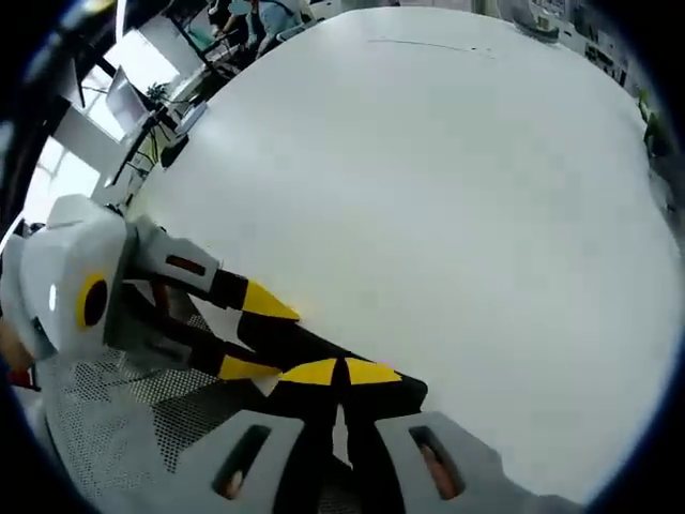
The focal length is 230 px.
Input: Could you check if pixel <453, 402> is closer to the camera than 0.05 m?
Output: No.
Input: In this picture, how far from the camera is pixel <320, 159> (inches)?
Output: ~8.7 in.
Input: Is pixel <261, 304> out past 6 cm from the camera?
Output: Yes.
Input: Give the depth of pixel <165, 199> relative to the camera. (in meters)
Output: ~0.344 m.
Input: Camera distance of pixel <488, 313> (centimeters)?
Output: ~12.6 cm.
